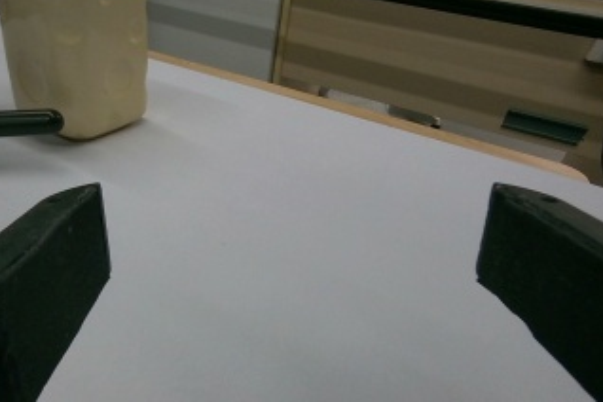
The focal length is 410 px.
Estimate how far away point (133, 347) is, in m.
0.165
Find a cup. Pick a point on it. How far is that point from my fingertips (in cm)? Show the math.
Where the fingertips would meet: pixel (289, 198), depth ~ 11.2 cm
Cup: pixel (73, 12), depth ~ 25.8 cm
Ahead = object depth - fingertip depth = 25.8 - 11.2 = 14.6 cm
Right of the fingertips ~ -12.5 cm
Down from the fingertips ~ -10.9 cm
Total distance = sqrt(ahead**2 + right**2 + down**2) = sqrt(14.6**2 + (-12.5)**2 + (-10.9)**2) = 22.1 cm
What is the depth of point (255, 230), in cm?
24.2
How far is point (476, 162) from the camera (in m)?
0.368
